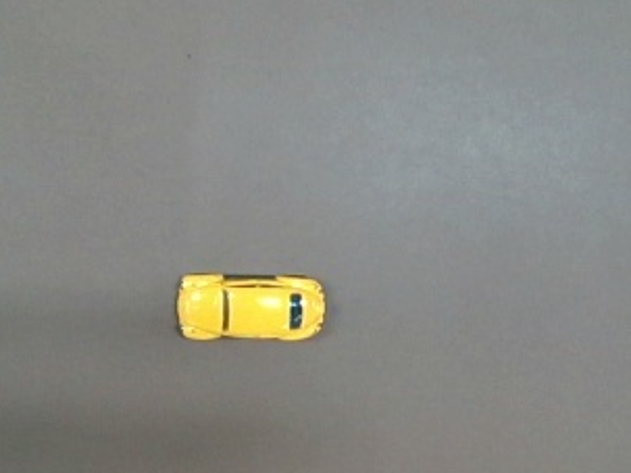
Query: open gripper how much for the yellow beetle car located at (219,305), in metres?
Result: 0.043 m
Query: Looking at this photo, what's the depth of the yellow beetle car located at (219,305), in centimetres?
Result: 56.0 cm
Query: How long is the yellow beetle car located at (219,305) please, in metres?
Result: 0.102 m
